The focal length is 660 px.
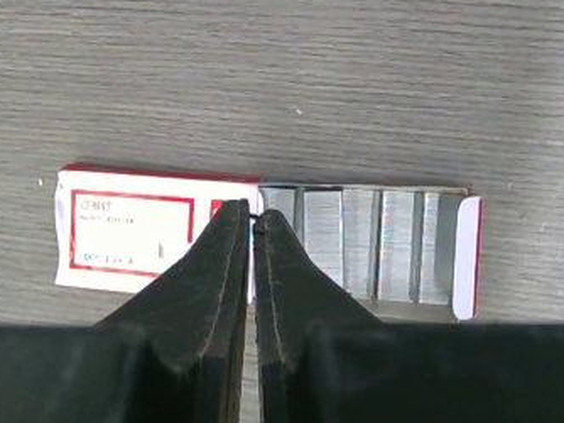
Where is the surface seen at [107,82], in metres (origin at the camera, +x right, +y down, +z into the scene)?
(-0.060, -0.044, 0.222)

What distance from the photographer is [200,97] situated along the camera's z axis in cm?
21.8

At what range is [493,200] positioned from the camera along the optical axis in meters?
0.210

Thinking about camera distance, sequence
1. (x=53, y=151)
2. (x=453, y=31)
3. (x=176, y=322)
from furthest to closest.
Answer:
(x=53, y=151) → (x=453, y=31) → (x=176, y=322)

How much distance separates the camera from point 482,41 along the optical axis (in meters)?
0.203

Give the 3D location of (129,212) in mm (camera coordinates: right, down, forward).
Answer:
(-50, 0, 216)

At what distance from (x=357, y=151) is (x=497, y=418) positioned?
18.3 centimetres

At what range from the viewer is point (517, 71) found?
203 mm

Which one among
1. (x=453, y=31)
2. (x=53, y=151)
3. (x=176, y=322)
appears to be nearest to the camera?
(x=176, y=322)

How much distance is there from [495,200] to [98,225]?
128 mm

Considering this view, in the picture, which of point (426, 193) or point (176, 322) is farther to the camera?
point (426, 193)

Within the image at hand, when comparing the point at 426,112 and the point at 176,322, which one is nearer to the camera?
the point at 176,322

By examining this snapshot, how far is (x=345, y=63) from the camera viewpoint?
0.210 m

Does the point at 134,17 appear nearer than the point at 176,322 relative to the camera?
No

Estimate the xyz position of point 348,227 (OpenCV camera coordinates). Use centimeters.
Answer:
(2.1, 0.5, 21.1)

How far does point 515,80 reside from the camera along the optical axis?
204 millimetres

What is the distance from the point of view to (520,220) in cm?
20.9

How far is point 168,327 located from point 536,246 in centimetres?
15.8

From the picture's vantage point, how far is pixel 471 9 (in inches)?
7.97

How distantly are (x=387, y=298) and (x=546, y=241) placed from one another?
52 millimetres

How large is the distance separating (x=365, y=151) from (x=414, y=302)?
5.0cm

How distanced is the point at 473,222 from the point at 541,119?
0.038 meters

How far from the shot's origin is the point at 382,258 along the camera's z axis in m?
0.212
